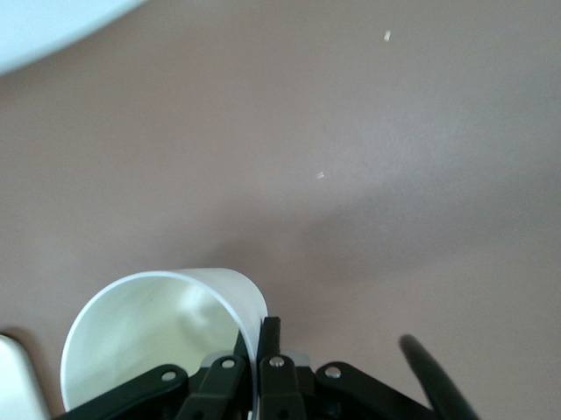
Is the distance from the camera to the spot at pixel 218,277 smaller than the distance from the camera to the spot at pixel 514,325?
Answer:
Yes.
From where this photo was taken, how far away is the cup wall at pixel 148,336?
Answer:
Approx. 7.1 in.
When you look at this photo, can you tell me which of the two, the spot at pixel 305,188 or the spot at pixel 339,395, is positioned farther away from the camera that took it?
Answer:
The spot at pixel 305,188.
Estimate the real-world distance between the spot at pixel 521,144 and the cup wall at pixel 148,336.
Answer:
Approx. 11.8 in.
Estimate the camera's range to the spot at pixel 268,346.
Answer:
Approx. 5.2 in.
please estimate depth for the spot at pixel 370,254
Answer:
Approx. 11.1 in.
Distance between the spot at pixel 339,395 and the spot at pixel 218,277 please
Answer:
Approx. 4.6 in.
